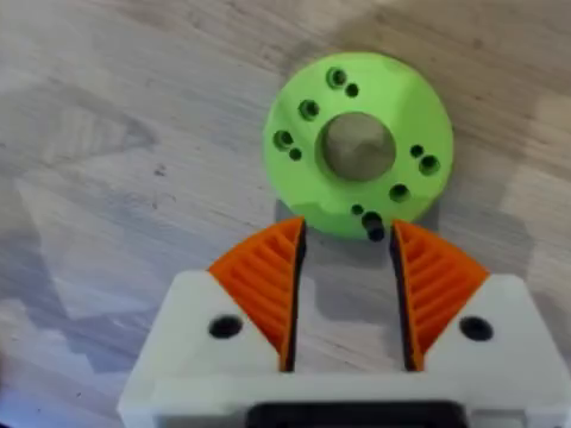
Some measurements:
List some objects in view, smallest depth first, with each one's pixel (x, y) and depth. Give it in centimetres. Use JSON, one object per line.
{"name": "green disc with holes", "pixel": [383, 88], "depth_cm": 19.4}
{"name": "black plastic part", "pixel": [371, 221], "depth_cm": 21.8}

